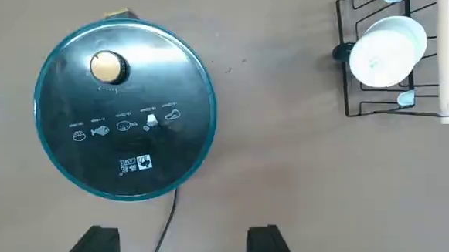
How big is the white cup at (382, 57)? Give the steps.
True size: about 13.5 cm
Endpoints: (360, 83), (416, 20)
Apparent size = sqrt((416 - 360)^2 + (83 - 20)^2) = 84 px
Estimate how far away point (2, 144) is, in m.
0.614
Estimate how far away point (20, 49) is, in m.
0.583
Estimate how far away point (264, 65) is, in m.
0.584
